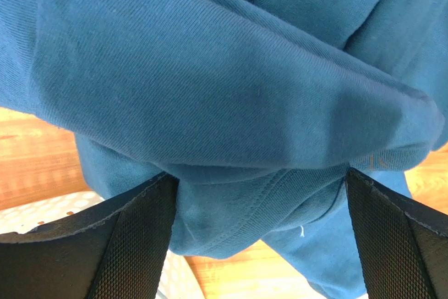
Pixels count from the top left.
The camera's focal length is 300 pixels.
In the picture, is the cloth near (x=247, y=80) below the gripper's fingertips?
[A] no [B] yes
A
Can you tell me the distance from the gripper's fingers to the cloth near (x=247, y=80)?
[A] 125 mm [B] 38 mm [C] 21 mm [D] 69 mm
D
